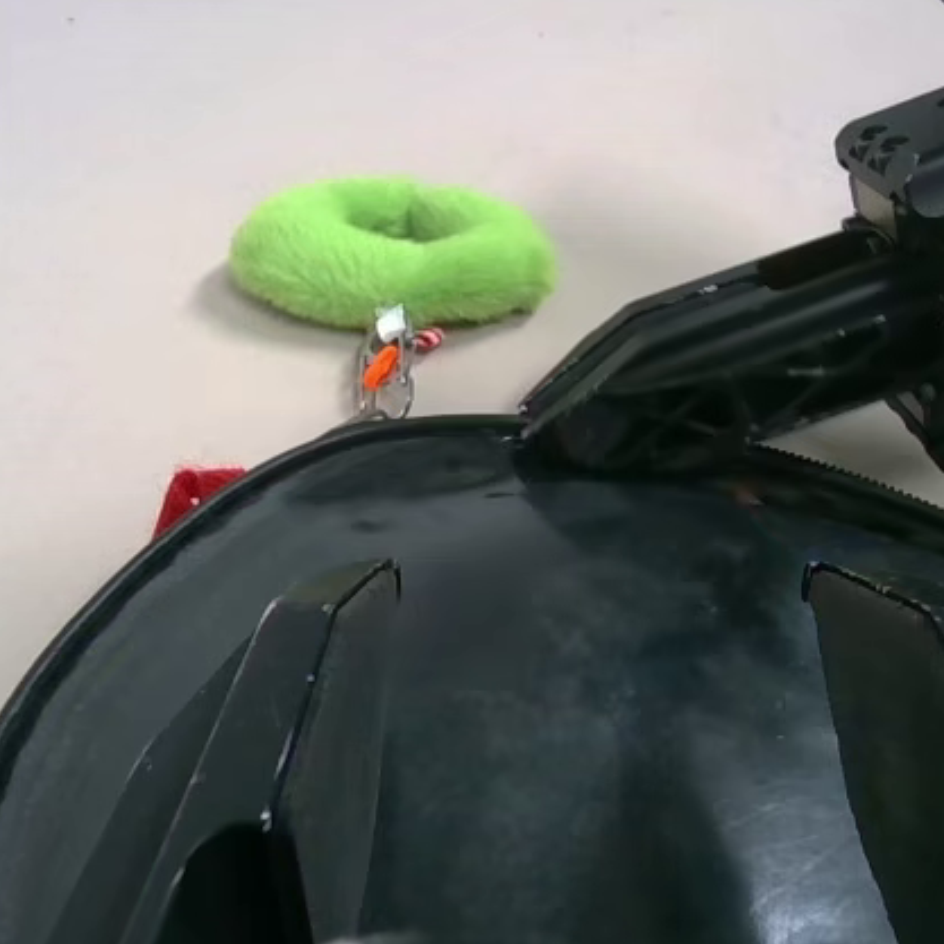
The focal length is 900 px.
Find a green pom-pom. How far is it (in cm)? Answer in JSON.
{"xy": [354, 247], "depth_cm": 21.5}
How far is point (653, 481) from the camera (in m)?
0.176
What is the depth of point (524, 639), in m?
0.146
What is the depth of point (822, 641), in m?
0.114
